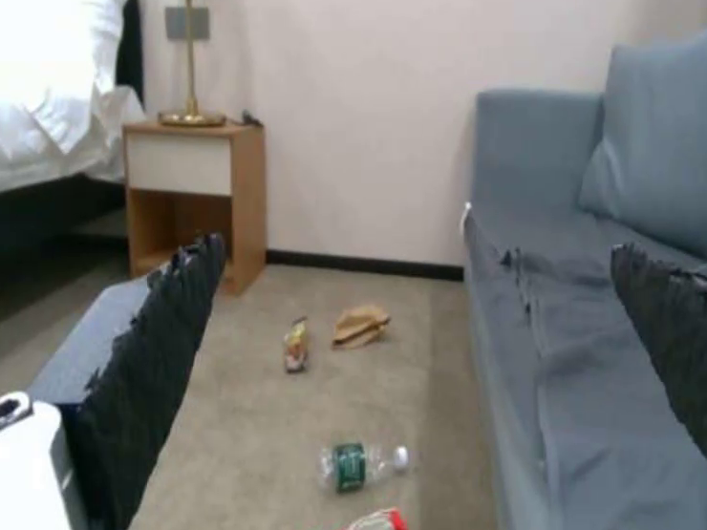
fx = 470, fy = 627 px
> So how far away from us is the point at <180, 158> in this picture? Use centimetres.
The point at <180, 158> sits about 162.0 cm away.
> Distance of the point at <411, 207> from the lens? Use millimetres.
1887 mm, roughly.
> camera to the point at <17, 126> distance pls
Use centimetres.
I'd estimate 126.0 cm.
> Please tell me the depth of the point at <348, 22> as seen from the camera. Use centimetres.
Roughly 179.2 cm from the viewpoint.
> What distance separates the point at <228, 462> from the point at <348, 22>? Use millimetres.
roughly 1314 mm
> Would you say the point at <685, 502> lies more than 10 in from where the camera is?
yes
